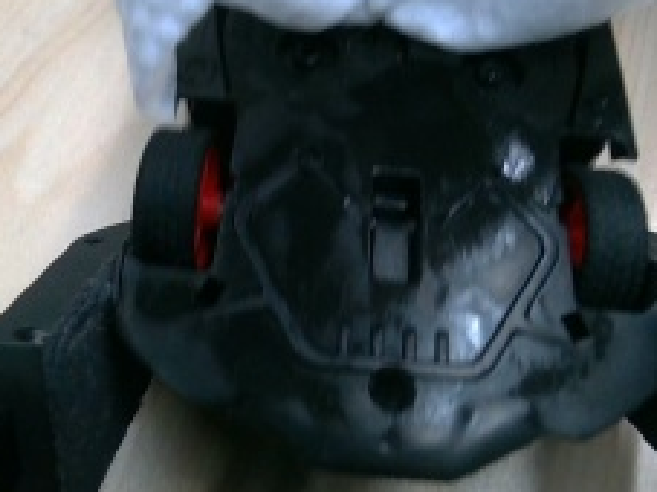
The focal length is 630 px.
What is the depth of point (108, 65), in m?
0.140
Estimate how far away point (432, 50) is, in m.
0.082
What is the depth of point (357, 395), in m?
0.066
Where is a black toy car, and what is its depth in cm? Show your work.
Pixel: (386, 296)
Endpoints: (135, 234), (646, 258)
Span in the image = √((646 − 135)² + (258 − 234)²) = 512 px
Actual span ≈ 6.2 cm
Distance = focal length × actual span ÷ span in the image = 630 × 6.2 ÷ 512 = 7.6 cm
